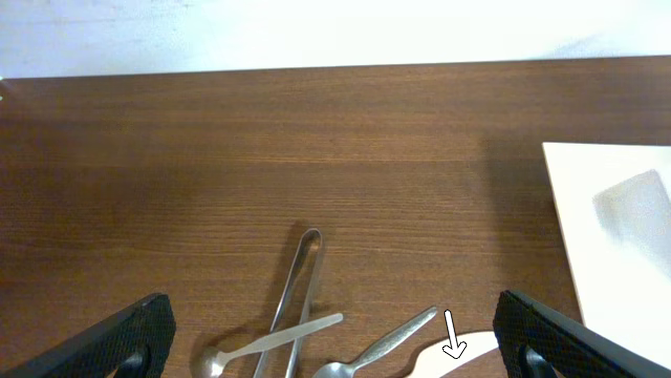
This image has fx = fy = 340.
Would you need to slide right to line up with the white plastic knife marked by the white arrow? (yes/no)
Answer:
Yes.
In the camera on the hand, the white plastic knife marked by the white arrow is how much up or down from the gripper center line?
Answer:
Just 6.9 inches down.
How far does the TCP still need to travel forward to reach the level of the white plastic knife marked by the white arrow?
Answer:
That'd be 4.8 inches.
